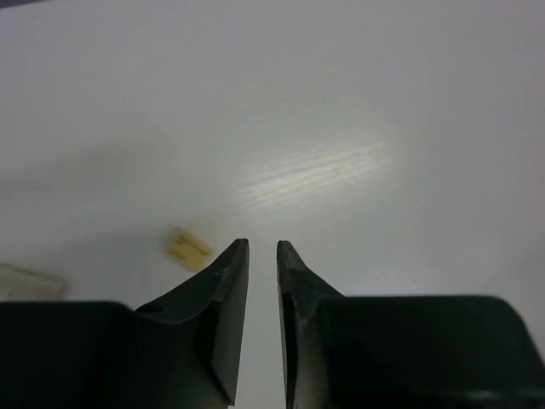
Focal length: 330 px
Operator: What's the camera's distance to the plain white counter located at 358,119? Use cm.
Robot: 29.0 centimeters
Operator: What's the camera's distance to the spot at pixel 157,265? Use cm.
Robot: 26.5 centimeters
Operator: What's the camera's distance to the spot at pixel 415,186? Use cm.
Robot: 30.6 centimeters
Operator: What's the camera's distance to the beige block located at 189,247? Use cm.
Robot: 25.7 centimeters
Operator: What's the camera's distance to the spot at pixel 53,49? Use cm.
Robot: 24.0 centimeters
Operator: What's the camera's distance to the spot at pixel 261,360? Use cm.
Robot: 28.7 centimeters
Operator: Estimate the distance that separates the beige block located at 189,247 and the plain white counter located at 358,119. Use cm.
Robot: 17.9 centimeters
